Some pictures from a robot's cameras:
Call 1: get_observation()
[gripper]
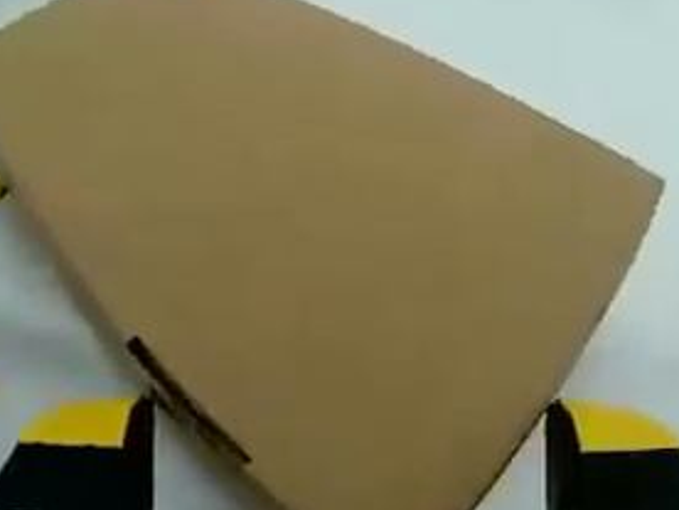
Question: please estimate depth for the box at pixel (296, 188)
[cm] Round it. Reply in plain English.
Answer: Seen from the camera, the box at pixel (296, 188) lies at a depth of 14 centimeters.

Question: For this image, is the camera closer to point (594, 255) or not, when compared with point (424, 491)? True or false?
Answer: false

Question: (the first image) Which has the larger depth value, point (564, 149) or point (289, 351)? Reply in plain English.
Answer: Looking at point (564, 149) and point (289, 351), the one further back is point (564, 149).

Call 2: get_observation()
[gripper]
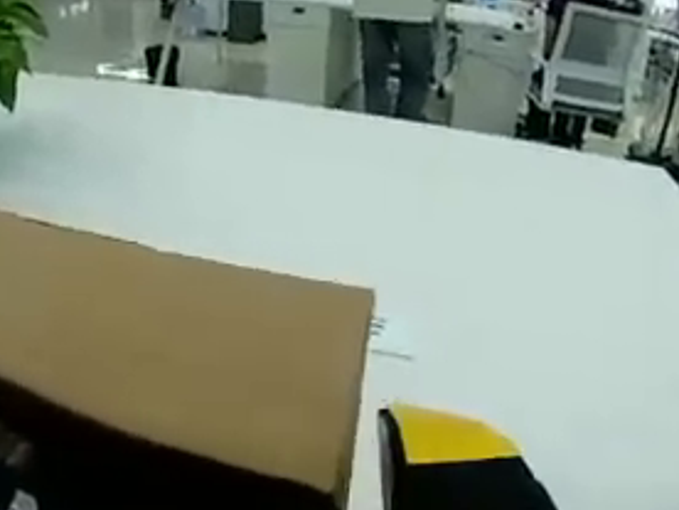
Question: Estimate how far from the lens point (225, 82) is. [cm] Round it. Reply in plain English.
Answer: Looking through the camera, point (225, 82) is about 368 centimeters away.

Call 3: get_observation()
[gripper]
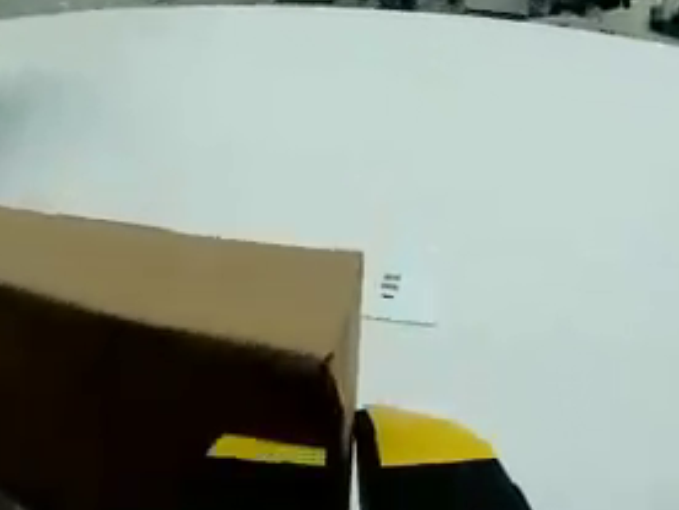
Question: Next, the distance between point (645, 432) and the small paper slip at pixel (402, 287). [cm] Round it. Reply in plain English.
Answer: Point (645, 432) and the small paper slip at pixel (402, 287) sit about 22 centimeters from each other.

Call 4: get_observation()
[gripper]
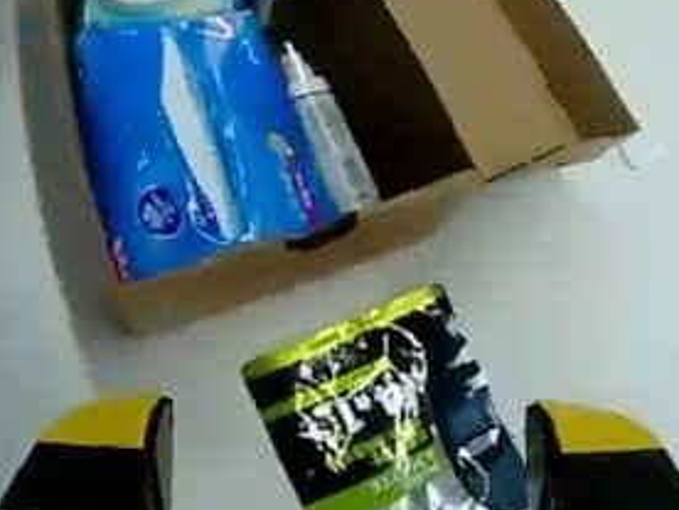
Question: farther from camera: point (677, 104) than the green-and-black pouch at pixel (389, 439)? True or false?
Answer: true

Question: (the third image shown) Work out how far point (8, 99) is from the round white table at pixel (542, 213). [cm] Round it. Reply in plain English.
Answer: The segment joining point (8, 99) and the round white table at pixel (542, 213) has a length of 76 centimeters.

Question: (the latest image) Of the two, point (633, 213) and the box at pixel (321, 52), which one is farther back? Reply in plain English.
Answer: For point (633, 213) versus the box at pixel (321, 52), the deeper object is point (633, 213).

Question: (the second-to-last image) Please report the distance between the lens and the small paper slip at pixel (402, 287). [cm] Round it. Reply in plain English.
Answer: The distance from the camera to the small paper slip at pixel (402, 287) is 41 centimeters.

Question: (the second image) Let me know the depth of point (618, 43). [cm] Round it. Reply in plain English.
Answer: The camera is separated from point (618, 43) by 214 centimeters.

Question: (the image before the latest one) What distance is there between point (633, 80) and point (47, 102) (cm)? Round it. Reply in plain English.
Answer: The 3D distance between point (633, 80) and point (47, 102) comes to 86 centimeters.

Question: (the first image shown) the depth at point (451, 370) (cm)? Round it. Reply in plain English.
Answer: Measured from the camera, point (451, 370) is 11 centimeters away.

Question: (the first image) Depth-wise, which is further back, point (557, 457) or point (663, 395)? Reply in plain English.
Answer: Of point (557, 457) and point (663, 395), the more remote from the camera is point (663, 395).

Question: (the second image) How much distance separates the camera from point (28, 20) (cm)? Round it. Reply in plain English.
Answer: Seen from the camera, point (28, 20) lies at a depth of 57 centimeters.

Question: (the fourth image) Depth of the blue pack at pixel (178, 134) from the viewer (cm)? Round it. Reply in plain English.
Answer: The blue pack at pixel (178, 134) appears at a camera distance of 21 centimeters.

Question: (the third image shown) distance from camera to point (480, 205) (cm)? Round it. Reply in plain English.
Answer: The distance between the camera and point (480, 205) comes out to 47 centimeters.

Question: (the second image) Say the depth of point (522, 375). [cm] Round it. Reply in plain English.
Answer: Measured from the camera, point (522, 375) is 41 centimeters away.

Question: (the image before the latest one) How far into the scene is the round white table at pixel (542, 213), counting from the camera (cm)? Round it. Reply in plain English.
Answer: The camera sees the round white table at pixel (542, 213) at a depth of 46 centimeters.

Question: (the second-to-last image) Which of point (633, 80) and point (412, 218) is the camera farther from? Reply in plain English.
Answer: Of point (633, 80) and point (412, 218), the more distant from the viewpoint is point (633, 80).

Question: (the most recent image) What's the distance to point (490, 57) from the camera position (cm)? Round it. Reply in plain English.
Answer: Looking through the camera, point (490, 57) is about 28 centimeters away.

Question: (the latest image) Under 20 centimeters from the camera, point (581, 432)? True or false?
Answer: true

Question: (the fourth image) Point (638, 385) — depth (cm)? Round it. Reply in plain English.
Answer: From where the picture was taken, point (638, 385) is about 31 centimeters away.

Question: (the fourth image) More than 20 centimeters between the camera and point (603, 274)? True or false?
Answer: true

